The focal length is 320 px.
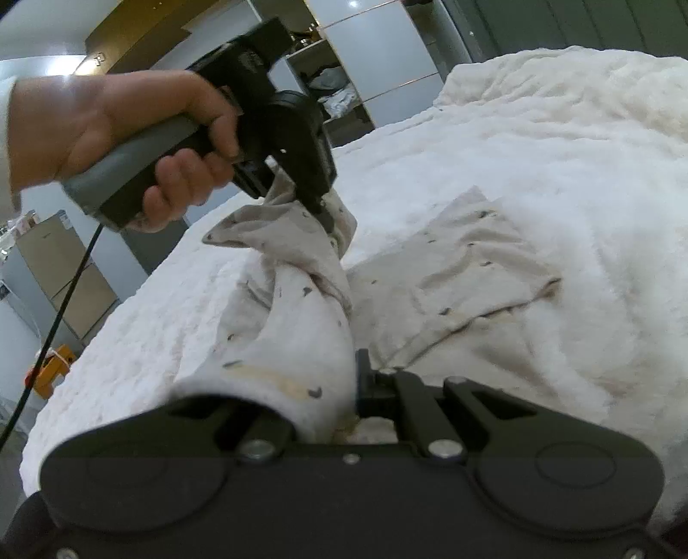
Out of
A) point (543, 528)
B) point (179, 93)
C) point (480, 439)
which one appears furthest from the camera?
point (179, 93)

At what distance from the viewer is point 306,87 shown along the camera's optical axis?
2.634 meters

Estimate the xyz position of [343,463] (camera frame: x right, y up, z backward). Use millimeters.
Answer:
(-1, -32, -55)

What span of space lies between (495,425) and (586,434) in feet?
0.076

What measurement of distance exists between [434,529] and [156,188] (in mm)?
225

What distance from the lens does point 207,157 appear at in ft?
0.639

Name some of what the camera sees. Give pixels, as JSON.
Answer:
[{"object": "shirt", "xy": [451, 274]}]

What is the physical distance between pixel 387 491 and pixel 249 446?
2.9 cm

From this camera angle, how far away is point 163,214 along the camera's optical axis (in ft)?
0.604

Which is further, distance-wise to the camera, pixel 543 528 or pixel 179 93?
pixel 179 93

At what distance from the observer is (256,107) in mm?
190

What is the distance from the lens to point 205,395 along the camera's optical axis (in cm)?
7.9

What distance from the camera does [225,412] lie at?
0.071 meters

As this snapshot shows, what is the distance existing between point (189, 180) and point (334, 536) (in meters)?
0.217

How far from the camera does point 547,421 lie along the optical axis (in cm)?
6.1

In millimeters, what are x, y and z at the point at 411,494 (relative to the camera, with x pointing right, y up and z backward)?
(10, -33, -46)

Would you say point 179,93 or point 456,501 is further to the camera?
point 179,93

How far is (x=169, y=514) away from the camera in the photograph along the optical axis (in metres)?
0.037
